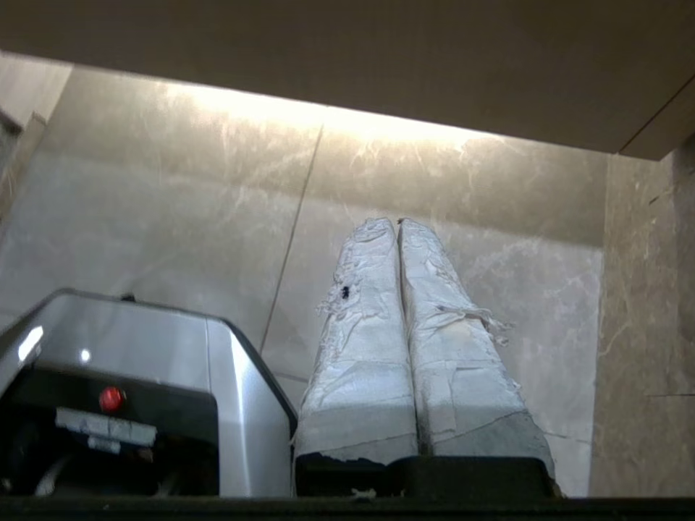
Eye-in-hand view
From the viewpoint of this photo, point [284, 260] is 31.1 in away.
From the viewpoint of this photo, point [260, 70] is 24.7 in away.
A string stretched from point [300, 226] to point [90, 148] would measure 17.3 in.
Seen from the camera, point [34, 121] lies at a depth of 34.6 in.
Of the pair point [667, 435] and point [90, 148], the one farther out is point [90, 148].
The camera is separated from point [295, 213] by 32.2 in.
